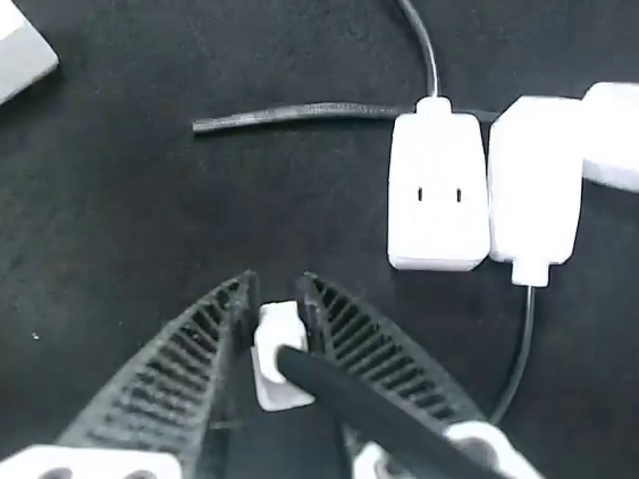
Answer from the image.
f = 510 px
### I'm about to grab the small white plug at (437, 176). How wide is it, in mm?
30

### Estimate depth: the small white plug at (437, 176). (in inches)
6.3

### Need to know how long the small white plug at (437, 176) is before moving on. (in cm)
5.9

